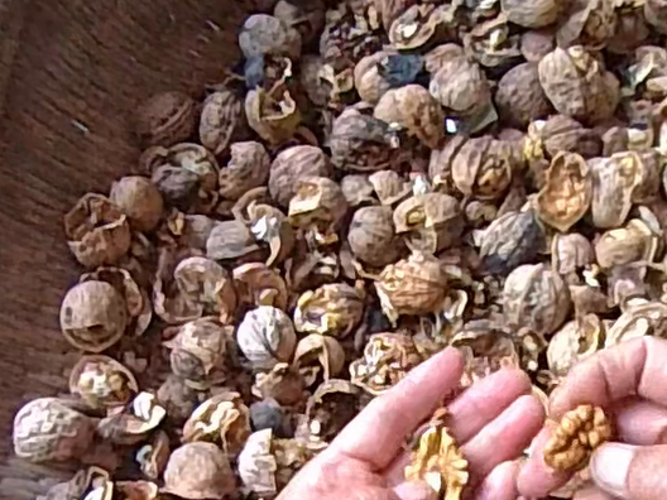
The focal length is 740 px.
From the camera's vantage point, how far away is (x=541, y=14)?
394mm

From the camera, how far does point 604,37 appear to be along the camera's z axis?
403 millimetres

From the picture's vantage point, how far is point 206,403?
0.366 metres

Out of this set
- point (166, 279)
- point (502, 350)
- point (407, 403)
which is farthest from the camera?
point (166, 279)

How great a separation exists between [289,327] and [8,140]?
0.171 m

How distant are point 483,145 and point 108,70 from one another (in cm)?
22.1

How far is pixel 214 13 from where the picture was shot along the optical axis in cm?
48.0

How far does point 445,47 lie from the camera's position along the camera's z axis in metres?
0.414

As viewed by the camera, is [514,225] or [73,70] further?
[73,70]

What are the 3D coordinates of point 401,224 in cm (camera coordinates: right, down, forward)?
(3.4, -1.3, 36.9)

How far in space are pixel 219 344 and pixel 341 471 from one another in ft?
0.364

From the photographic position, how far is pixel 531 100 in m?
0.401

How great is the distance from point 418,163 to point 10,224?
0.712ft

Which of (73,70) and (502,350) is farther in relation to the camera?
(73,70)

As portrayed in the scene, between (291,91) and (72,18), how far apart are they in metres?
0.128

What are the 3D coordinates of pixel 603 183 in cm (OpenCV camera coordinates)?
(12.9, -3.2, 36.1)

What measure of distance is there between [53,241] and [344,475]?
0.206 metres

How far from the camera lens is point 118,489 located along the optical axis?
33.5 centimetres

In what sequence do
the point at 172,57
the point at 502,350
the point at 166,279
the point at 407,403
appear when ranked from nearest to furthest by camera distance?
the point at 407,403 → the point at 502,350 → the point at 166,279 → the point at 172,57

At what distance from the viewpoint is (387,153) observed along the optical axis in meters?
0.401

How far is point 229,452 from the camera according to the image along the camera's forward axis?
1.148 ft

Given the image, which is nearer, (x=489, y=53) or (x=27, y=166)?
(x=27, y=166)

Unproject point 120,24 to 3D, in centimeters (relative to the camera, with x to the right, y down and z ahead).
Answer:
(-12.6, -13.4, 43.2)
